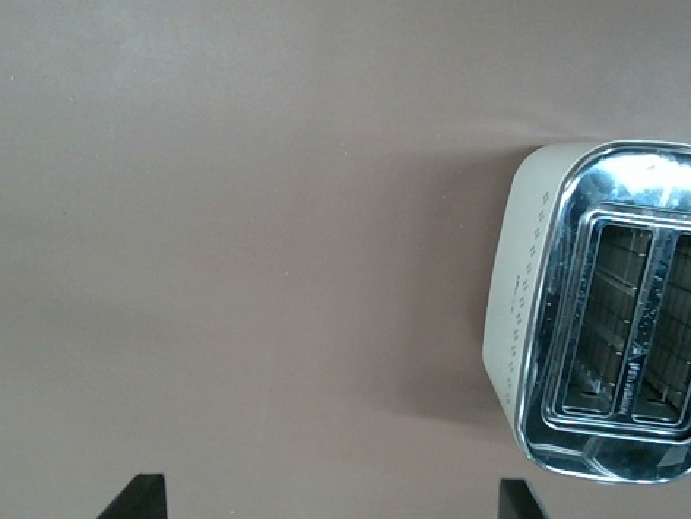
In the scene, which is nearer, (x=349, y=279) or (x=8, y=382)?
(x=349, y=279)

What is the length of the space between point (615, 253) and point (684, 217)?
0.064 metres

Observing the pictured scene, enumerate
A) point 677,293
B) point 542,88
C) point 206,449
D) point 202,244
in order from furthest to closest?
1. point 206,449
2. point 202,244
3. point 542,88
4. point 677,293

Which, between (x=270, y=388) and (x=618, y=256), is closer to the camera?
(x=618, y=256)

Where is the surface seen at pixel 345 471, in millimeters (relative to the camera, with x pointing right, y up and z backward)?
(0, -238, -625)

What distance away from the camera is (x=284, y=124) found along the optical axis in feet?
1.834

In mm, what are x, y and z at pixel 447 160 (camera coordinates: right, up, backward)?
(100, 97, -553)

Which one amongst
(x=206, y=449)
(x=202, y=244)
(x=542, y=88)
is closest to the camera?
(x=542, y=88)

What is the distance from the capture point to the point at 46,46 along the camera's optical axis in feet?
1.843

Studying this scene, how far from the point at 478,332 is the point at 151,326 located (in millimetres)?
347

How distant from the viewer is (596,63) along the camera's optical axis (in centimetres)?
52.6

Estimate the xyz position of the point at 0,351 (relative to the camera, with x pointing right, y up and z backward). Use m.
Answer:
(-0.375, -0.101, -0.627)

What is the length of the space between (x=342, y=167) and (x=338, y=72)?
89mm

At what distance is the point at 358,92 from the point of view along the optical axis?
54.8 cm

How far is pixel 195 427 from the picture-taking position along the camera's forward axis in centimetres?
62.8

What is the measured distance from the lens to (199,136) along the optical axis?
56.7 centimetres

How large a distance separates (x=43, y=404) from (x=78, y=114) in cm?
31.8

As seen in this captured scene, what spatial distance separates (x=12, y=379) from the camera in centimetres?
63.3

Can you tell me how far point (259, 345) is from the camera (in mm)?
604

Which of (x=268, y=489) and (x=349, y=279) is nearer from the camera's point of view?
(x=349, y=279)

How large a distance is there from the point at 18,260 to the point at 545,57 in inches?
22.39

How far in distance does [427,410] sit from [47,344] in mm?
417

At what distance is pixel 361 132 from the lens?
55.5 cm
